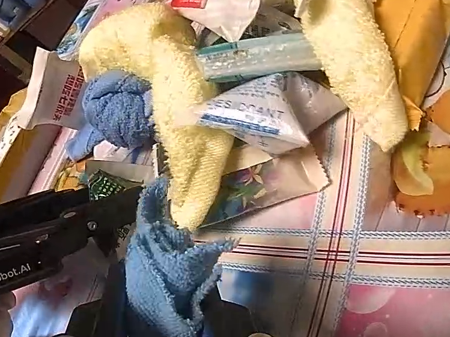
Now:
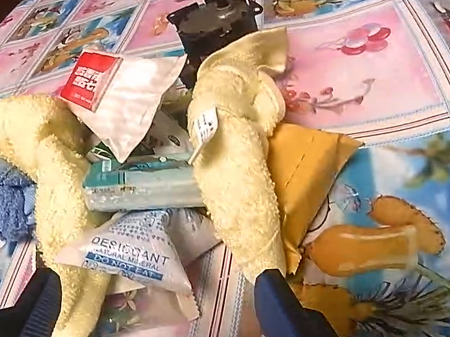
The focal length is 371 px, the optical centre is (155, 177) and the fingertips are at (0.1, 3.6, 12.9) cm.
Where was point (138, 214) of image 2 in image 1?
[253, 80]
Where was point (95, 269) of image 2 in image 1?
[210, 128]
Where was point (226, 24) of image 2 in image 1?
out of view
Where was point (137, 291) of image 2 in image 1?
[262, 164]
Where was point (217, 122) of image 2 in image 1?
out of view
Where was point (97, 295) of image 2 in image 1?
[216, 163]
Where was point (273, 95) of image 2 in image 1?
out of view
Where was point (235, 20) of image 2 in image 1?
out of view
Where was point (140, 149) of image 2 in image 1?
[252, 33]
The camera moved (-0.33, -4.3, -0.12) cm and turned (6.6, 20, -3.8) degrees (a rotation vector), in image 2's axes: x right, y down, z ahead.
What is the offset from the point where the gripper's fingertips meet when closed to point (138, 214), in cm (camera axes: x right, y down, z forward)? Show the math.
In image 1: (253, 80)
Lens distortion: small
With the camera's turn undone = (253, 80) rotated by (-6.6, -20, 3.8) degrees = (125, 129)
Shift in y = 129 - 214 = -85 px
Pixels from centre = 129 - 177 = -48 px
Depth = (focal length × move down - pixels from centre × move ahead) / shift = (371 × (-4.3) - (-48) × (-0.12)) / (-85) = (-1595.3 - 5.76) / (-85) = -1601.06 / (-85) = 18.8 cm
Right of the camera = (x - centre x) × depth / focal length = (138 - 155) × 18.8 / 371 = -0.9 cm
Down from the camera = (y - centre y) × depth / focal length = (214 - 177) × 18.8 / 371 = 1.9 cm
From the fingertips = (right, down, depth) - fingertips = (-0.9, 1.9, 18.8) - (0.1, 3.6, 12.9) = (-1.0, -1.7, 5.9) cm
Between the fingers? no
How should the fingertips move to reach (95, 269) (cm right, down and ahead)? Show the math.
In image 1: (210, 128)
Lens distortion: small
With the camera's turn undone = (210, 128) rotated by (-6.6, -20, 3.8) degrees = (81, 171)
Shift in y = 171 - 269 = -98 px
Pixels from centre = 171 - 177 = -6 px
Depth = (focal length × move down - pixels from centre × move ahead) / shift = (371 × (-4.3) - (-6) × (-0.12)) / (-98) = (-1595.3 - 0.72) / (-98) = -1596.02 / (-98) = 16.3 cm
Right of the camera ≈ -2.7 cm
Down from the camera ≈ 4.2 cm
From the fingertips = (right, down, depth) - fingertips = (-2.7, 4.2, 16.3) - (0.1, 3.6, 12.9) = (-2.8, 0.6, 3.4) cm
Between the fingers? no
